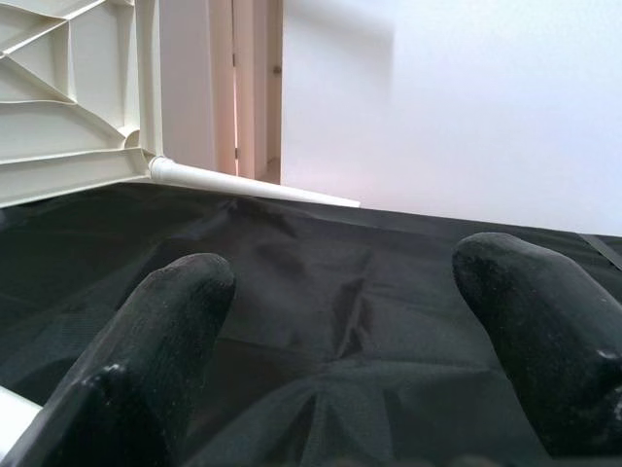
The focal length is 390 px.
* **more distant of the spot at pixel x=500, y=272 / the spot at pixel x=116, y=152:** The spot at pixel x=116, y=152.
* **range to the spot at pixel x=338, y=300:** 14 inches.
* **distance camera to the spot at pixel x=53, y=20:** 19 inches.
